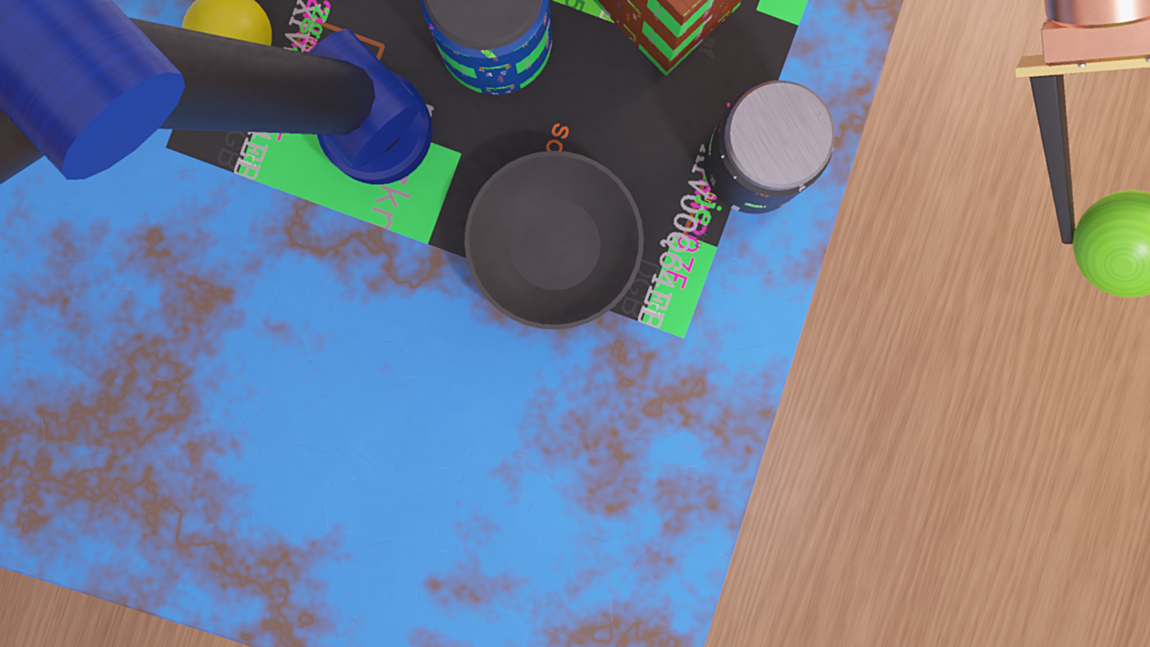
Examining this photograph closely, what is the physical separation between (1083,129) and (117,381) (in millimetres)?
1216

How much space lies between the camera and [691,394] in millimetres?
937

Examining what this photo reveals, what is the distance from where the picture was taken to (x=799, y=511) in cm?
168.1

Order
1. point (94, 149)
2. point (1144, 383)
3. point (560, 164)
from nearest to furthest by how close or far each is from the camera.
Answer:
point (94, 149), point (560, 164), point (1144, 383)

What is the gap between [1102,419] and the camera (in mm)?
1683

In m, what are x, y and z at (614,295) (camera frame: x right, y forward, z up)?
(0.025, 0.907, 0.018)

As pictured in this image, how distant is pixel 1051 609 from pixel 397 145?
112.5cm

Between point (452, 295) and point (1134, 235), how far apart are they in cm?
42.3

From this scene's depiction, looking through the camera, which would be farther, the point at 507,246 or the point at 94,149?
the point at 507,246

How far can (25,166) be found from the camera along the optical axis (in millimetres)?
548

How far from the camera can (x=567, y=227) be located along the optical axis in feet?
3.070

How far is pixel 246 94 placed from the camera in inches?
24.29

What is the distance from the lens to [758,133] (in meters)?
0.815

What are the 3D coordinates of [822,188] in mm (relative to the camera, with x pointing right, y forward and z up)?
(165, 941, 90)

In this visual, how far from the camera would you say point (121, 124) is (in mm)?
501

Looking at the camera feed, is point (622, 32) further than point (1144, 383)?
No

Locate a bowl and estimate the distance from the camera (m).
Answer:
(554, 240), 0.936 m

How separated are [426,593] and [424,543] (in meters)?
0.033
